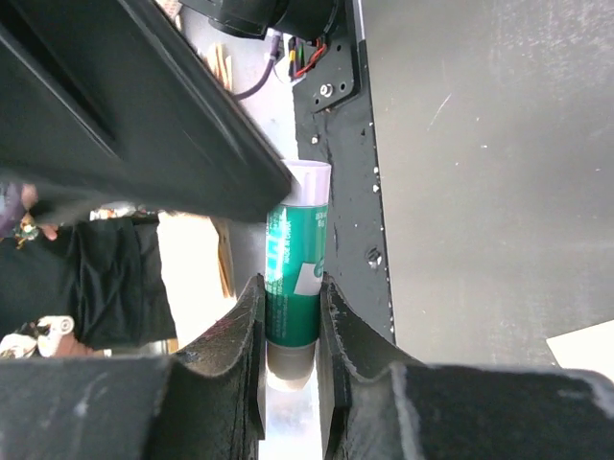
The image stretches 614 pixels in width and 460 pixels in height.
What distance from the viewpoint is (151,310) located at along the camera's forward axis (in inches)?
37.49

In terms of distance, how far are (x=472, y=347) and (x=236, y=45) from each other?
506 mm

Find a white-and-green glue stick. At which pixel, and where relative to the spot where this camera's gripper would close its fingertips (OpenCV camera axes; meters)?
(295, 259), offset (0.000, -0.012, -0.032)

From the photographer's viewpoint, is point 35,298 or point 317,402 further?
point 35,298

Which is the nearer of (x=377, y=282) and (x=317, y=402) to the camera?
(x=377, y=282)

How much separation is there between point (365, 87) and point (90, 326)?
0.855m

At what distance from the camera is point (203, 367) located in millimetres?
69

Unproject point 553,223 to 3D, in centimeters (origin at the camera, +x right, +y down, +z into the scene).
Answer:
(15.8, -0.6, 23.9)

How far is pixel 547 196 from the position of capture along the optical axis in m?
0.241

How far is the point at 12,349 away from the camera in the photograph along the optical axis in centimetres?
79.4

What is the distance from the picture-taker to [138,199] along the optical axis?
95 mm

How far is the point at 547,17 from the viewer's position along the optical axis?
0.236 meters

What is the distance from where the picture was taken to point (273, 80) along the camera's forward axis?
0.476 m

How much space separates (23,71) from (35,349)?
0.946 meters

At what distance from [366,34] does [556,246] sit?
25.3cm

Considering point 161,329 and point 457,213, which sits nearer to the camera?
point 457,213

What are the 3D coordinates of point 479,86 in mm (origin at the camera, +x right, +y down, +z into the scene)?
(126, -108, 273)

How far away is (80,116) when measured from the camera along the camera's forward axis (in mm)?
91
